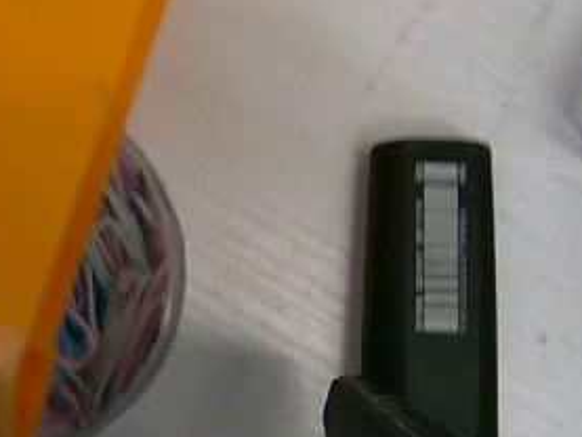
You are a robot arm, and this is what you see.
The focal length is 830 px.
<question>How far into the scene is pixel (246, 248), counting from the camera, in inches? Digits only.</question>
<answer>6.8</answer>
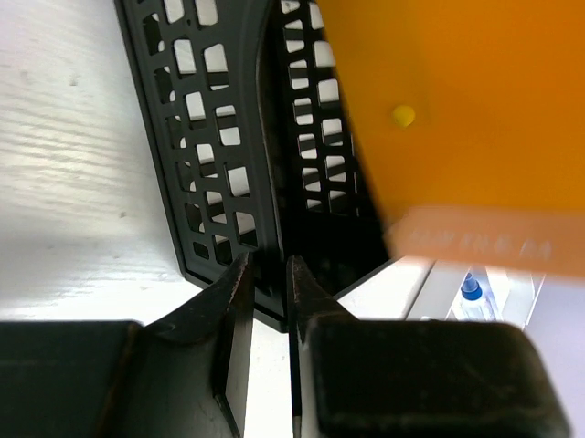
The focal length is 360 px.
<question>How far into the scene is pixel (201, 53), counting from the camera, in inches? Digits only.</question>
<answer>5.1</answer>
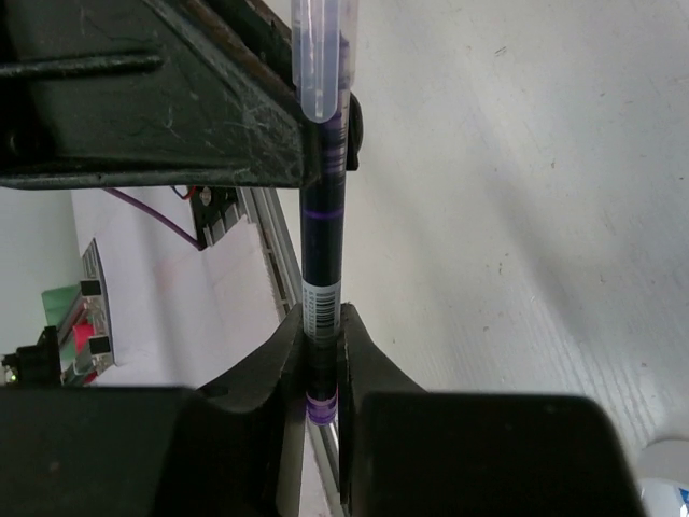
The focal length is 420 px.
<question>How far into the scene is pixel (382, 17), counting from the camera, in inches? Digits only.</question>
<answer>10.6</answer>
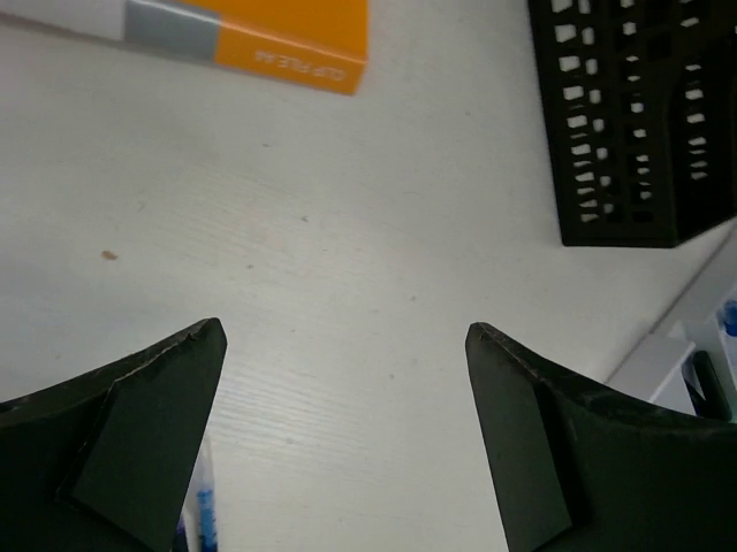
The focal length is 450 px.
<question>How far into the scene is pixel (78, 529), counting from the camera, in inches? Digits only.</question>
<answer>3.0</answer>
